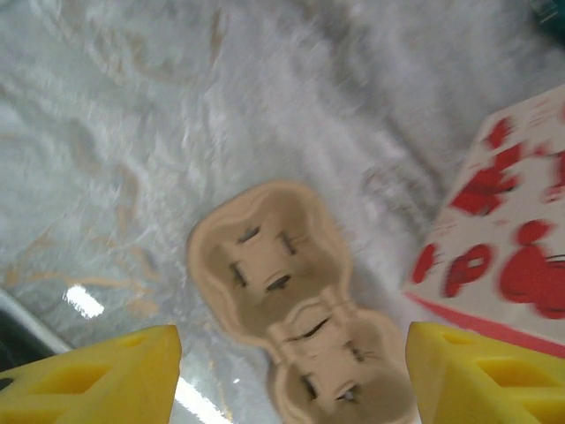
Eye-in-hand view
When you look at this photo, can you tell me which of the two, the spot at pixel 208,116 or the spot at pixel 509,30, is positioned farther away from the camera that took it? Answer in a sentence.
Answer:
Measured from the camera, the farther of the spot at pixel 208,116 and the spot at pixel 509,30 is the spot at pixel 509,30.
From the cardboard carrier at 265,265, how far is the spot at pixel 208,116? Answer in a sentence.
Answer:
Measured point to point, the cardboard carrier at 265,265 and the spot at pixel 208,116 are 13.6 centimeters apart.
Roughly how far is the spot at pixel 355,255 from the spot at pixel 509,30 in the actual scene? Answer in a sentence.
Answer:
Measured in 3D, the distance from the spot at pixel 355,255 to the spot at pixel 509,30 is 30.2 centimeters.
